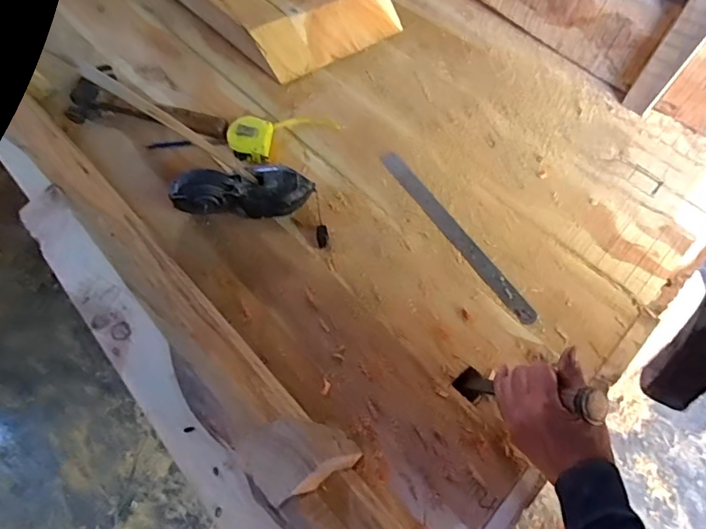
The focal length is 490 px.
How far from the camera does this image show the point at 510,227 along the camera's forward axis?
728 millimetres

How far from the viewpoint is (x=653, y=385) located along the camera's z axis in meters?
0.431

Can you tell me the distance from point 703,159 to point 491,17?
44.4 cm

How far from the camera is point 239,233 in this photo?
2.355 ft

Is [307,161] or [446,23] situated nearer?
[307,161]

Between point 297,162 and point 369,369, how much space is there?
34.8 centimetres

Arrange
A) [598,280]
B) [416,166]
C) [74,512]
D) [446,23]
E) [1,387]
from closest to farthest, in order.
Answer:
[598,280], [416,166], [446,23], [74,512], [1,387]

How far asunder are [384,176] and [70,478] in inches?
50.69

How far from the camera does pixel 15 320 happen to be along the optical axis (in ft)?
5.589

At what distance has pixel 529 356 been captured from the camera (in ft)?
2.124

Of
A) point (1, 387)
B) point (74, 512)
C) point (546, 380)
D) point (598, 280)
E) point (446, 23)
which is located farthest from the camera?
point (1, 387)

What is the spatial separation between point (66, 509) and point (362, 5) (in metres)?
1.461

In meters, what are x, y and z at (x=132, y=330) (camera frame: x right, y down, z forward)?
(-0.197, 0.059, 0.440)

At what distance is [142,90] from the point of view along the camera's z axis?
860 mm

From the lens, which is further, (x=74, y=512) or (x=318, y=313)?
(x=74, y=512)

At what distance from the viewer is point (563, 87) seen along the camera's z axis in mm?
846

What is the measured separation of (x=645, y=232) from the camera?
0.736 meters

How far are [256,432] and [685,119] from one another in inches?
32.87

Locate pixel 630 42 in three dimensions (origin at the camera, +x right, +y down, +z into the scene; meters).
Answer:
(0.447, -0.358, 0.792)

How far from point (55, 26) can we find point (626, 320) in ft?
3.535

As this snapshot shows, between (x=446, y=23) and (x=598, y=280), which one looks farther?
(x=446, y=23)

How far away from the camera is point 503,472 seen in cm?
59.0

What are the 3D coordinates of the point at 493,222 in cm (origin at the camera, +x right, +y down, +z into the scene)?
(20.9, -6.2, 73.2)
